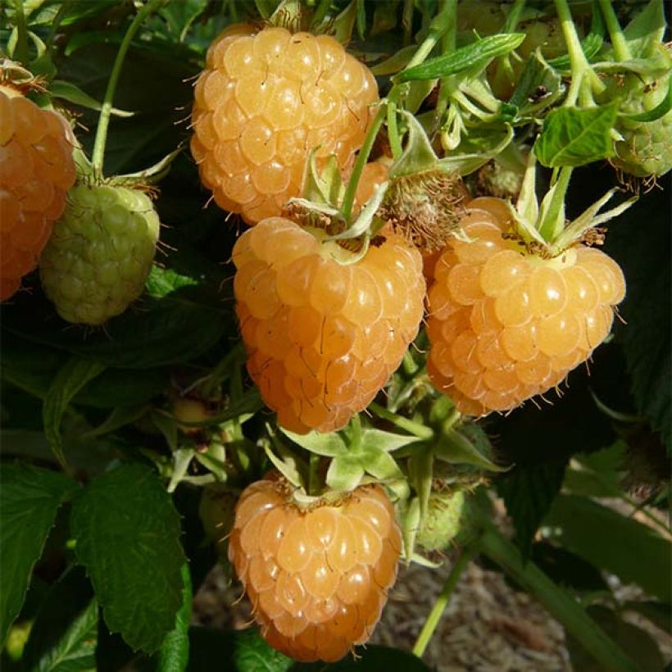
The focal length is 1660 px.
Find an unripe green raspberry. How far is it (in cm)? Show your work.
Location: (99, 253)
Opposite edges: (70, 320), (127, 189)
Apparent size = √((127 - 70)² + (320 - 189)²) = 143 px
Actual size ≈ 1.7 cm
Depth = focal length × actual size / apparent size = 1660 × 1.7 / 143 = 19.7 cm
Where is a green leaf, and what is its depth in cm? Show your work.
Location: (131, 552)
Opposite edges: (115, 469), (151, 651)
Apparent size = √((151 - 115)² + (651 - 469)²) = 186 px
Actual size ≈ 2.4 cm
Depth = focal length × actual size / apparent size = 1660 × 2.4 / 186 = 21.4 cm
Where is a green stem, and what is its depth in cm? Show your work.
Location: (444, 598)
Opposite edges: (415, 655), (476, 540)
Apparent size = √((476 - 415)² + (655 - 540)²) = 130 px
Actual size ≈ 2.1 cm
Depth = focal length × actual size / apparent size = 1660 × 2.1 / 130 = 26.8 cm
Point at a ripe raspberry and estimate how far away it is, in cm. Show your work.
Location: (514, 314)
Opposite edges: (430, 376), (597, 250)
Apparent size = √((597 - 430)² + (376 - 250)²) = 209 px
Actual size ≈ 2.2 cm
Depth = focal length × actual size / apparent size = 1660 × 2.2 / 209 = 17.5 cm
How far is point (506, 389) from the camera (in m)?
0.179
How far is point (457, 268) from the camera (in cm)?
17.8
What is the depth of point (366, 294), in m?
0.171
